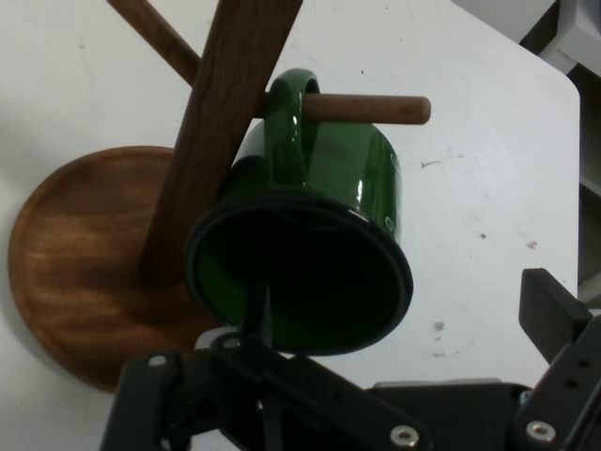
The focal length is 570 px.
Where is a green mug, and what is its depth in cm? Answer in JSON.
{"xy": [301, 225], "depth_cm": 29.6}
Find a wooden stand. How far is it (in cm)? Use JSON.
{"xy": [103, 305], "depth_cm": 27.3}
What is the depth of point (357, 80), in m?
0.465
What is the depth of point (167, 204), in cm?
23.9
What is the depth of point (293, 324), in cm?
26.0
